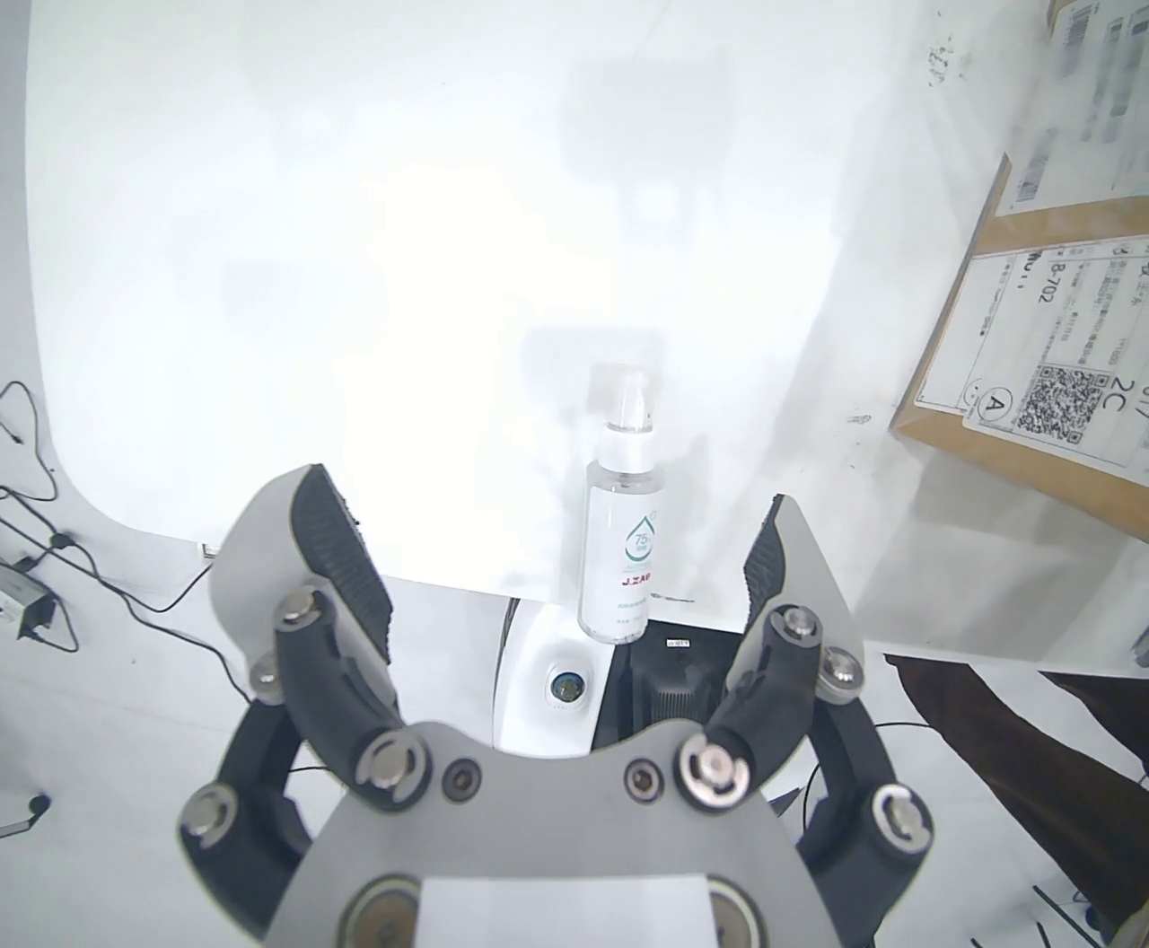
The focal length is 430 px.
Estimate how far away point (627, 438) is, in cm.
19.4
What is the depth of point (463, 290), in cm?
19.8
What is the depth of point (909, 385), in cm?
21.6
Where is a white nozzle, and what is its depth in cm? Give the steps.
Location: (628, 448)
Edge pixels: (623, 376), (627, 472)
Size in pixels = sqrt((627 - 623)^2 + (472 - 376)^2) = 96 px
True size ≈ 4.4 cm
Depth = focal length * true size / size in pixels = 430 * 4.4 / 96 = 19.7 cm
